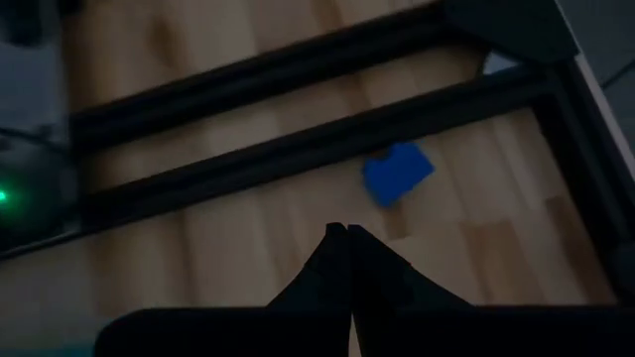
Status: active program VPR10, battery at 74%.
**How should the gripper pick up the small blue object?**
Grip it gently by opposite sides

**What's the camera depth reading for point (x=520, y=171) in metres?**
Estimated at 0.189 meters.

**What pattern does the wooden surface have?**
Patchwork of lighter and darker wood strips

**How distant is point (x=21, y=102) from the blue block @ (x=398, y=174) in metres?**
I get 0.230 meters.

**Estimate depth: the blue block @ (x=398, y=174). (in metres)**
0.177 meters, roughly.

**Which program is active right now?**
The active program is VPR10.

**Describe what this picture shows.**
A dim view from above a wooden surface shows a small blue object beside long black bars, with a dark gripper at the bottom edge and a green light on the left.

